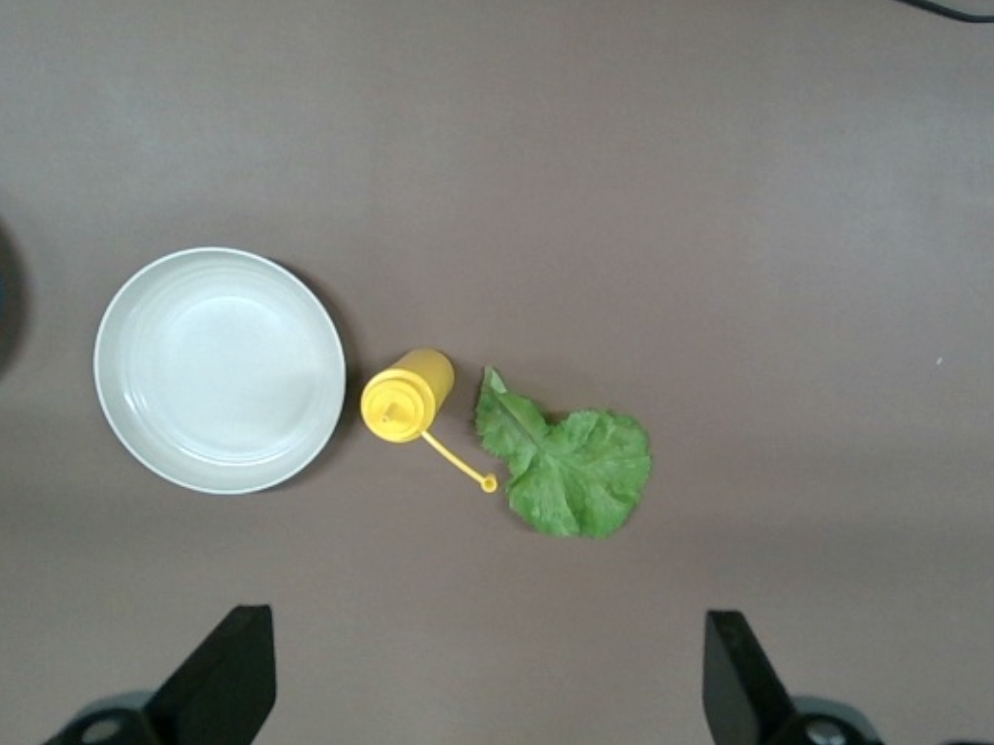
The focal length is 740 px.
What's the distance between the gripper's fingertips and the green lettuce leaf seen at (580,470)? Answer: roughly 44.1 centimeters
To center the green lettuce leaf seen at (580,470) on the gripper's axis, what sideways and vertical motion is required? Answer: right 4.4 centimeters, down 8.0 centimeters
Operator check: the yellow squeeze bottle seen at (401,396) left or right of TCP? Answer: left
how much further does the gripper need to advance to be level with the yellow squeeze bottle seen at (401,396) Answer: roughly 29.5 centimeters
